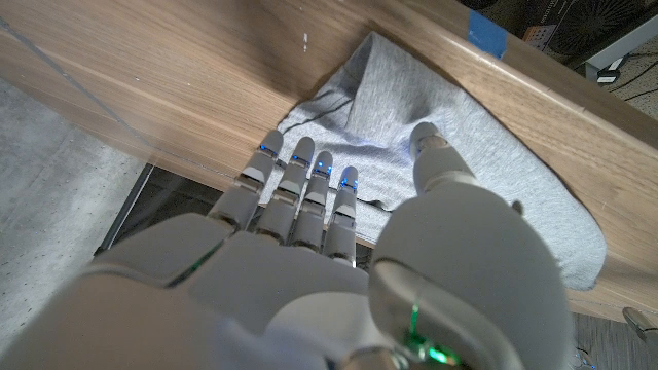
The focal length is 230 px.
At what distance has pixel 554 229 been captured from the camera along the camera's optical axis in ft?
0.75

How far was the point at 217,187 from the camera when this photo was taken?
28.38 inches

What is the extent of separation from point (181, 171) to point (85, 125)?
0.692ft

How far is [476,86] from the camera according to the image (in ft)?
0.44

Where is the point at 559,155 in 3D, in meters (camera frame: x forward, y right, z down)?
(0.159, 0.164, -0.023)

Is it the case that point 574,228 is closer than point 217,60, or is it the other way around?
point 217,60

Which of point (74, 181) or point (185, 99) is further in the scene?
point (74, 181)

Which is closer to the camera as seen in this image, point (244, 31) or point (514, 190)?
point (244, 31)

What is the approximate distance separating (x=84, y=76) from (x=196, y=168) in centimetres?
27.8

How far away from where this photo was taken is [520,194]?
0.19 meters

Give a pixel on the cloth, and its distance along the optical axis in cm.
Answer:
(483, 154), 16.3 cm

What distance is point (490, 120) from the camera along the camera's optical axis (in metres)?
0.14

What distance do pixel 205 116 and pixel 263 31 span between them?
176 millimetres

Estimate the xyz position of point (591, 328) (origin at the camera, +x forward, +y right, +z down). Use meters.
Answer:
(1.437, 1.681, 0.803)

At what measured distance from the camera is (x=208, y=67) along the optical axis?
195 millimetres

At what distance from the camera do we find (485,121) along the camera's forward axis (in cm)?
14.5

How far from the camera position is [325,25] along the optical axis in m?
0.13

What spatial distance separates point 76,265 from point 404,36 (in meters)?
0.97
